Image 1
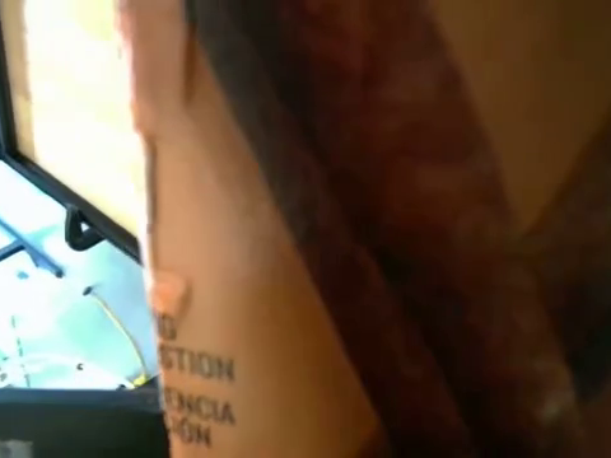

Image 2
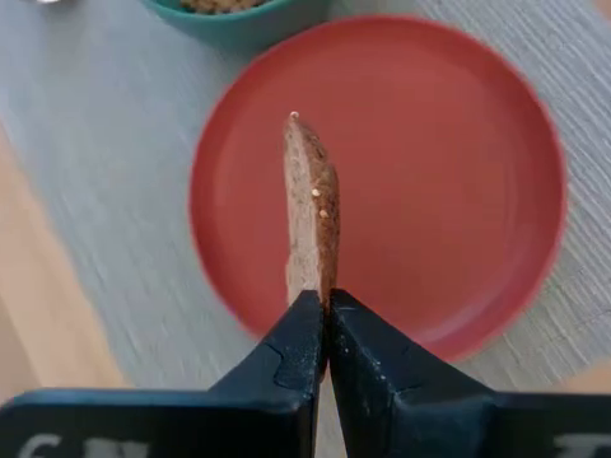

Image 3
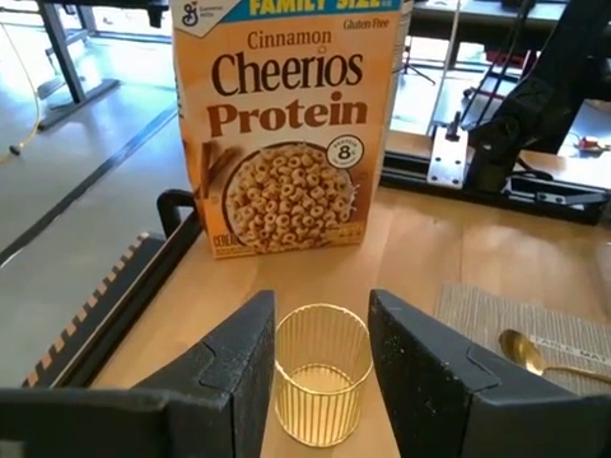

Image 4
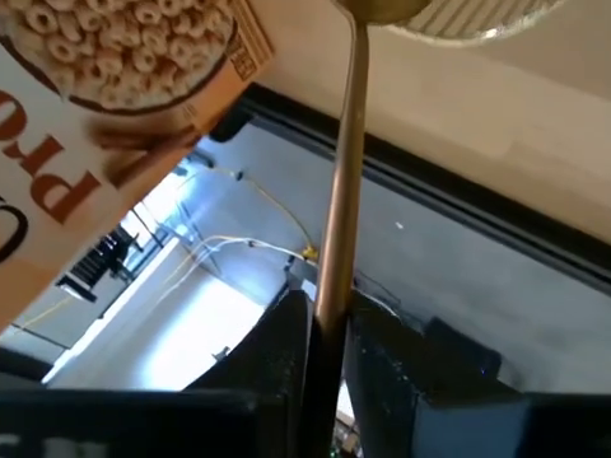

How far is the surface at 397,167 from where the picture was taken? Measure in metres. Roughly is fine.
Approx. 0.3 m
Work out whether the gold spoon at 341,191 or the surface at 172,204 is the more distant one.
The surface at 172,204
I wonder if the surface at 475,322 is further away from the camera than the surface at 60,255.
Yes
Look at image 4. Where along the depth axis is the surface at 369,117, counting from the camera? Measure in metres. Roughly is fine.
Approx. 0.3 m
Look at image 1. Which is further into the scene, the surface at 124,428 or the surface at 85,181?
The surface at 85,181
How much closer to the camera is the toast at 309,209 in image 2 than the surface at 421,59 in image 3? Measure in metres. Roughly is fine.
2.8 m
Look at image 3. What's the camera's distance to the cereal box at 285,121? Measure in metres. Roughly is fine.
Approx. 0.4 m
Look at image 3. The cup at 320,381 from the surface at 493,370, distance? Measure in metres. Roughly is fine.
Approx. 0.4 m
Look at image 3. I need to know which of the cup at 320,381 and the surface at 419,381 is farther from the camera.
The cup at 320,381
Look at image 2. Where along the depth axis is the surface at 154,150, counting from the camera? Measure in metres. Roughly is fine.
Approx. 0.3 m
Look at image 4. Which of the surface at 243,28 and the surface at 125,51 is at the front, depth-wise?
The surface at 125,51
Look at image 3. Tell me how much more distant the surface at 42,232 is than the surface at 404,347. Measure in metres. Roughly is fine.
Approx. 1.8 m
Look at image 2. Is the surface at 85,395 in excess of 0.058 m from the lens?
No
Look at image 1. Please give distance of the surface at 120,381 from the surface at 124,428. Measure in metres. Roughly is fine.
Approx. 3.6 m
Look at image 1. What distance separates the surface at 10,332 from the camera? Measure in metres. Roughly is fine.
Approx. 3.8 m
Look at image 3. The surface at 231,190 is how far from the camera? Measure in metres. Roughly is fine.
Approx. 0.5 m
